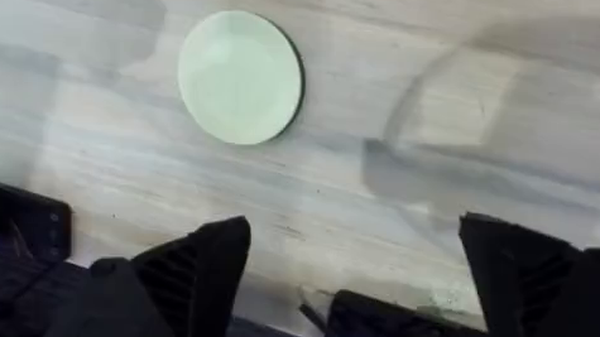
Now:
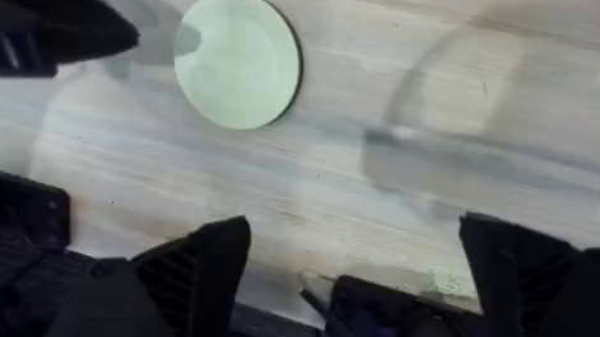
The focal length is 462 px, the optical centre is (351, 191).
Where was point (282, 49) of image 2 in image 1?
[284, 68]
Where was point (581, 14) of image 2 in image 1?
[576, 36]
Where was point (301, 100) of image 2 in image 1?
[302, 117]
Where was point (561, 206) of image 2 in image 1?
[557, 223]
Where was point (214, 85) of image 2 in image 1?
[216, 101]
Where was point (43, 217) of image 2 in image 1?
[44, 230]
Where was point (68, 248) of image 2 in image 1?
[69, 260]
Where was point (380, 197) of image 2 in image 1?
[379, 213]
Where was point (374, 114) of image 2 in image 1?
[373, 131]
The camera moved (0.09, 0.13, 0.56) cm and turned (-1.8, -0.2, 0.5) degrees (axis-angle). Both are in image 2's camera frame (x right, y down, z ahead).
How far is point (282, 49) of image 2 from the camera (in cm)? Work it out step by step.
Same point in image 1: (284, 68)
Lens distortion: small
Without the rotation = (284, 68) rotated by (1.8, 0.2, -0.5) degrees = (284, 53)
Disparity in y = 53 − 49 = 4 px, too small to triangulate
Depth by eye ≈ 38.6 cm
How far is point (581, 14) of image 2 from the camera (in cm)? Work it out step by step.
Same point in image 1: (576, 36)
Lens distortion: small
Without the rotation = (576, 36) rotated by (1.8, 0.2, -0.5) degrees = (579, 17)
Disparity in y = 17 − 14 = 3 px, too small to triangulate
Depth by eye ≈ 33.7 cm
